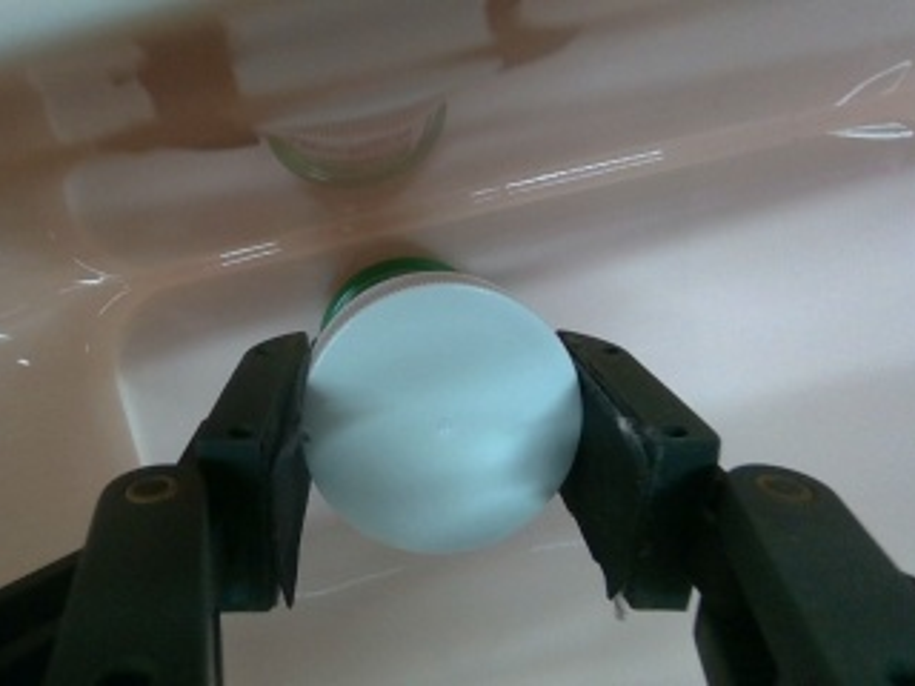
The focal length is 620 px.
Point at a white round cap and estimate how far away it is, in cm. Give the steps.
Position in the image: (441, 395)
Opposite edges: (304, 411), (581, 411)
Size in pixels = 581 - 304 = 277 px
Physical size ≈ 4.0 cm
Distance = focal length * physical size / size in pixels = 620 * 4.0 / 277 = 9.0 cm
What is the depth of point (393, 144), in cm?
13.8
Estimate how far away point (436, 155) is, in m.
0.14
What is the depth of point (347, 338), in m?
0.09
